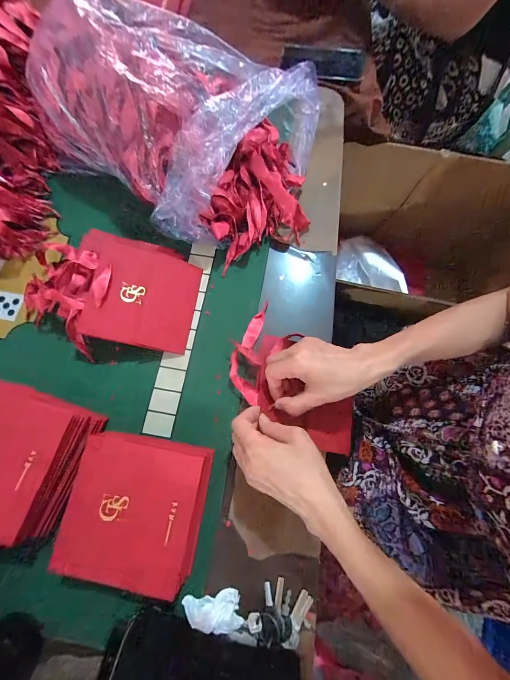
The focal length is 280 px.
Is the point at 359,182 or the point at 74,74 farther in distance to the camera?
the point at 359,182

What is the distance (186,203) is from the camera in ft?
1.28

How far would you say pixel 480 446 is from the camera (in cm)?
31.4

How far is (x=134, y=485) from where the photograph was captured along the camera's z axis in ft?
1.06

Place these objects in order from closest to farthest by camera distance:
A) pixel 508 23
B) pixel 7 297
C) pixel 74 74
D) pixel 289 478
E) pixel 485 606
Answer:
pixel 289 478 < pixel 485 606 < pixel 74 74 < pixel 7 297 < pixel 508 23

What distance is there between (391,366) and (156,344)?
30.4 cm

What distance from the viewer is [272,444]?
0.28 meters

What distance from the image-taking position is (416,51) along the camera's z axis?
0.62m

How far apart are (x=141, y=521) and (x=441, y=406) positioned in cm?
40.1

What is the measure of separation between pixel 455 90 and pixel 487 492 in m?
0.83

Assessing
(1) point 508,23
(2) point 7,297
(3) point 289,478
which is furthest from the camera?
(1) point 508,23

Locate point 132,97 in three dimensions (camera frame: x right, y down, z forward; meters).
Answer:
(-0.152, -0.301, 0.353)

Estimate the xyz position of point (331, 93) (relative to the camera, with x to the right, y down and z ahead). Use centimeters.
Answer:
(13.8, -44.4, 51.1)

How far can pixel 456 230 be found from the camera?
787mm

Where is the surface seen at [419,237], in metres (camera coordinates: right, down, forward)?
(0.476, -0.296, 0.822)

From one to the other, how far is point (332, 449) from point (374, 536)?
0.15 m

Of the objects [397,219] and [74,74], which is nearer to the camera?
[74,74]

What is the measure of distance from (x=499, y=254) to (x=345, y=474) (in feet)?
2.65

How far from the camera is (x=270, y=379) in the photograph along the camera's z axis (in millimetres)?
340

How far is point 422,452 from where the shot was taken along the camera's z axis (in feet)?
1.27

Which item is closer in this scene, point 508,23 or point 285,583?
point 285,583

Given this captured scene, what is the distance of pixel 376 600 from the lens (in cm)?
24.5

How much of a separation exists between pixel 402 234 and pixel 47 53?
83.8 centimetres
